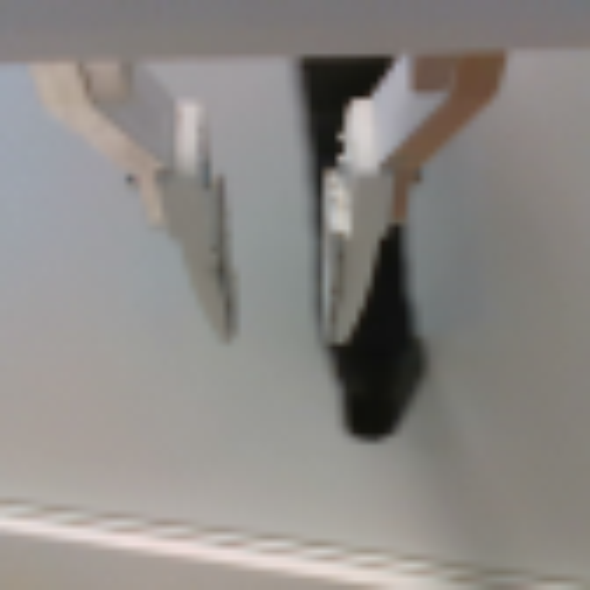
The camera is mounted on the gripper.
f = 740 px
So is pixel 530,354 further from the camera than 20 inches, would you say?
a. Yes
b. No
b.
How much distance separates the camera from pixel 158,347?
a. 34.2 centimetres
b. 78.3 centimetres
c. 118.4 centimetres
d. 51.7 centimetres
a.
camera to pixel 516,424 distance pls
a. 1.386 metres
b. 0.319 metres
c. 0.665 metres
b.
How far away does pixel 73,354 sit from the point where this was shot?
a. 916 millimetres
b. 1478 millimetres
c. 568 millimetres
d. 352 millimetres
d.
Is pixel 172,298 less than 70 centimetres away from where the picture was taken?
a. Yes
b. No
a.
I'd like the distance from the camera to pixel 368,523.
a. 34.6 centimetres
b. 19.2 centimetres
a.
